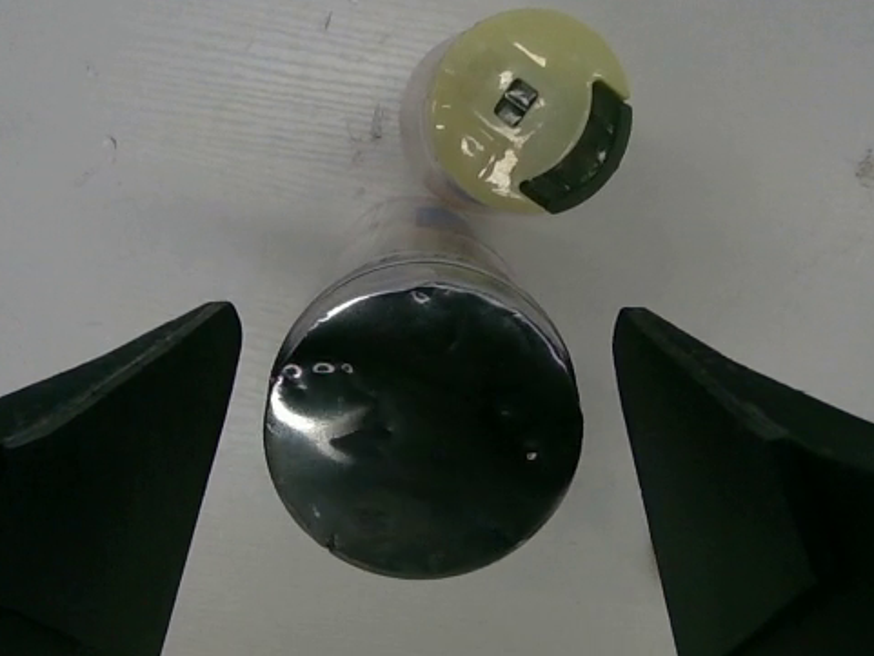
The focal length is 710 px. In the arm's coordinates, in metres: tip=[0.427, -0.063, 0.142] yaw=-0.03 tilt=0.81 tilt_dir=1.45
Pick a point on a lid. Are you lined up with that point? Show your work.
Lid: at (529, 89)
Where the gripper would land if it went straight down: (425, 319)
Error right in the picture ≈ 0.024 m
Error up in the picture ≈ 0.049 m
Picture right, in the arm's axes = (cos(yaw), sin(yaw)) = (cos(-0.03), sin(-0.03)) = (1.000, -0.030)
Picture up, in the arm's axes = (-sin(yaw), cos(yaw)) = (0.030, 1.000)
Move = error right * picture right + error up * picture up = 0.024 * (1.000, -0.030) + 0.049 * (0.030, 1.000) = (0.025, 0.048) m
Target = tip + move = (0.427, -0.063) + (0.025, 0.048) = (0.452, -0.015) m
Distance to move = sqrt(0.025^2 + 0.048^2) = 0.054 m
Lined up (within 0.02 m)? 0.054 >= 0.02, so no
